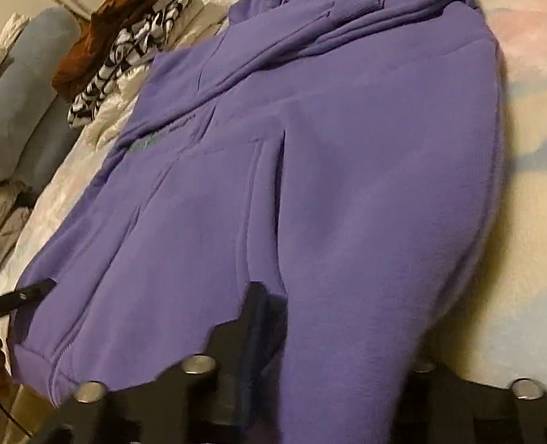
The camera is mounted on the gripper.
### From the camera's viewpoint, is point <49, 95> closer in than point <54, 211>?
nope

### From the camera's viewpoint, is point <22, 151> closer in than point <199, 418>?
nope

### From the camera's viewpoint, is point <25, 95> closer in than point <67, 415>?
nope

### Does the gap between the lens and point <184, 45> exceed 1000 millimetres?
nope

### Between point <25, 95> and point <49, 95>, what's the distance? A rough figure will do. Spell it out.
one hundred four millimetres

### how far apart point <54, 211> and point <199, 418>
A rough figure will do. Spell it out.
eight hundred seventy-two millimetres

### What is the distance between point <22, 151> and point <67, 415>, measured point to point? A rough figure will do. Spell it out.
one thousand four hundred nineteen millimetres

